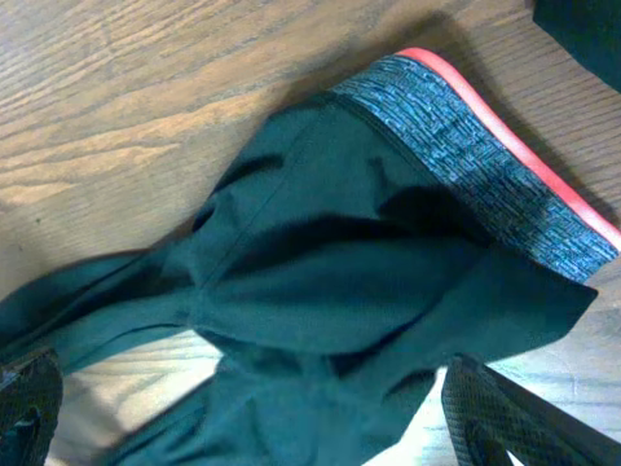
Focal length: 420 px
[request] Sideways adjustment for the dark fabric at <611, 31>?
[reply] Right 17cm.
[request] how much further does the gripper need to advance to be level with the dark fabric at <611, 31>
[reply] About 15cm.
